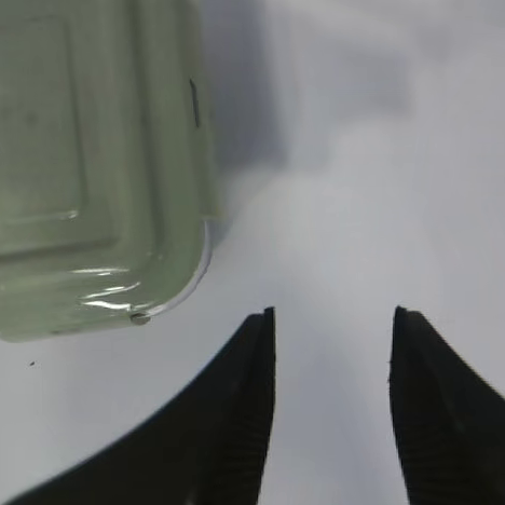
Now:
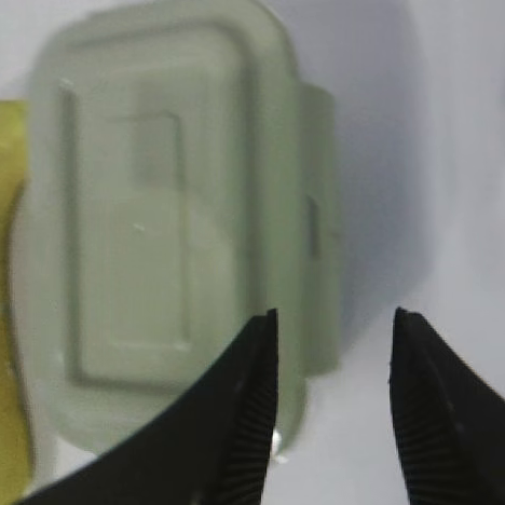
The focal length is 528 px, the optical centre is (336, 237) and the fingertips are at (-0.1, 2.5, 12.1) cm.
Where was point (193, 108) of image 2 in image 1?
[81, 8]
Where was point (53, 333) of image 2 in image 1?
out of view
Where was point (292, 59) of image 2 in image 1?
out of view
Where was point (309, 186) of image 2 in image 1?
[190, 69]
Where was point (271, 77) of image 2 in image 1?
out of view
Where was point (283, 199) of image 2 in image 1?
[170, 77]
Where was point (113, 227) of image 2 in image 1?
[7, 117]
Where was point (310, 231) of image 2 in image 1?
[194, 106]
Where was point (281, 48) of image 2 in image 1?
out of view
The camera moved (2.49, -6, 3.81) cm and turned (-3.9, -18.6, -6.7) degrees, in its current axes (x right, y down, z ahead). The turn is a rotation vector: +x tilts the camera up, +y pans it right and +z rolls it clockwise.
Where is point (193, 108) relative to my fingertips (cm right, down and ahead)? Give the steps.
Match in image 1: (81, 8)
Lens distortion: small
Corrected for the turn = (81, 8) rotated by (3.9, 18.6, 6.7) degrees = (292, -31)
Parallax in y = -31 − 108 = -139 px
Pixels from centre = -31 − 237 = -268 px
Depth = (focal length × move down − pixels from centre × move ahead) / parallax = (528 × (-6) − (-268) × 3.81) / (-139) = (-3168 − (-1021.08)) / (-139) = -2146.92 / (-139) = 15.4 cm
Right of the camera = (x − centre x) × depth / focal length = (193 − 336) × 15.4 / 528 = -4.2 cm
Down from the camera = (y − centre y) × depth / focal length = (108 − 237) × 15.4 / 528 = -3.8 cm
From the fingertips = (right, down, depth) − fingertips = (-4.2, -3.8, 15.4) − (-0.1, 2.5, 12.1) = (-4.1, -6.3, 3.3) cm
Would the fingertips close on that exact spot? no
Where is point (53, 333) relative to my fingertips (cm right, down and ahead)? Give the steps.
Match in image 1: out of view, so can't triangulate
Depth by eye ≈ 17.2 cm
Right of the camera = (x − centre x) × depth / focal length = (53 − 336) × 17.2 / 528 = -9.2 cm
Down from the camera = (y − centre y) × depth / focal length = (333 − 237) × 17.2 / 528 = 3.1 cm
From the fingertips = (right, down, depth) − fingertips = (-9.2, 3.1, 17.2) − (-0.1, 2.5, 12.1) = (-9.1, 0.6, 5.1) cm
Would the fingertips close on that exact spot? no
